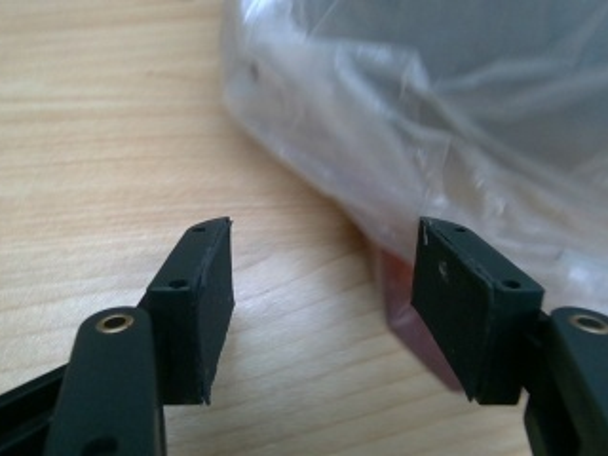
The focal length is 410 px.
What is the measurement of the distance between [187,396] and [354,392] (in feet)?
0.172

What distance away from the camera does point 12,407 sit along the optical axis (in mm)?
57

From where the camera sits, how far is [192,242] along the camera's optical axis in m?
0.087

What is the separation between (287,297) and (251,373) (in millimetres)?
24

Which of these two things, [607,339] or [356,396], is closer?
[607,339]

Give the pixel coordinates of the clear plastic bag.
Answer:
(489, 122)

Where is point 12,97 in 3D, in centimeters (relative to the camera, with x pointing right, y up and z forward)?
(-11.3, 5.1, 15.4)

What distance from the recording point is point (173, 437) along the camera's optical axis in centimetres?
10.0

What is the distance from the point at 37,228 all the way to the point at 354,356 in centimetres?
10.4

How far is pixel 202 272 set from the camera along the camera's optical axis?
75 millimetres

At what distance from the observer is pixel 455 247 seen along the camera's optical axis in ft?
0.281

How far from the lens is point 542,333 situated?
0.230 feet

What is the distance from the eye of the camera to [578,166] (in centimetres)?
15.2

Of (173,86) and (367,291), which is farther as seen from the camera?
(173,86)

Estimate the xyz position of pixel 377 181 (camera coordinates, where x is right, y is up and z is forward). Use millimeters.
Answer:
(24, 15, 139)

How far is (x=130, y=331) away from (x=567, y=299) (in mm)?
116

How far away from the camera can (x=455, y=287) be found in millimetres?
83

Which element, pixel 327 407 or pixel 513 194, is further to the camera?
pixel 513 194
